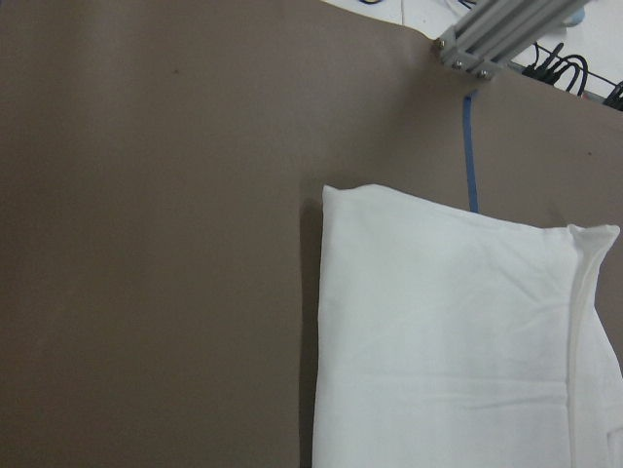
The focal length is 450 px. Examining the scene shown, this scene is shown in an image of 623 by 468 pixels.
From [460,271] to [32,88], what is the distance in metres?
0.349

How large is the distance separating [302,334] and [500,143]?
29.7cm

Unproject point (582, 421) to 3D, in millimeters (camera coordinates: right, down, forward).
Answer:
(241, 165, 401)

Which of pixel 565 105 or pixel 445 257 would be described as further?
pixel 565 105

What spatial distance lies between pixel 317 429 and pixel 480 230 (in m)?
0.230

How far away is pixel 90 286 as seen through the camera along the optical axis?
0.273 m

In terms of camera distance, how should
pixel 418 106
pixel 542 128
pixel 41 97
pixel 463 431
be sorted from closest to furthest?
1. pixel 41 97
2. pixel 463 431
3. pixel 418 106
4. pixel 542 128

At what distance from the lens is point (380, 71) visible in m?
0.420

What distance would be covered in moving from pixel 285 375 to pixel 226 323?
54 mm

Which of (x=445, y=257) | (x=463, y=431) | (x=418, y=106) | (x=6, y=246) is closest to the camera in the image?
(x=6, y=246)

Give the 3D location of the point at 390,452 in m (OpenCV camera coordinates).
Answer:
(0.056, 0.152, 0.320)

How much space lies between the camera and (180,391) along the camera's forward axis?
27.8 cm

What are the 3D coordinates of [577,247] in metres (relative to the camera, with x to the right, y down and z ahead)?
(0.266, 0.010, 0.453)

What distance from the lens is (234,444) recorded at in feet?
0.926

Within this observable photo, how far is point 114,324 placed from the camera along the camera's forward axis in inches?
10.75

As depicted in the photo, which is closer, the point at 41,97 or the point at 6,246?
the point at 6,246

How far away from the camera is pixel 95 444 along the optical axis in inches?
9.95

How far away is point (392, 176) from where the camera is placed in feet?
1.294

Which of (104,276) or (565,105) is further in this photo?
(565,105)

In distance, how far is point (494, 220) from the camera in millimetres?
429

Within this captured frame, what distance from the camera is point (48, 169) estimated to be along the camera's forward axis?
11.07 inches

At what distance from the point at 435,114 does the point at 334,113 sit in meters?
0.113

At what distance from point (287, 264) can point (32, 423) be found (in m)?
0.179
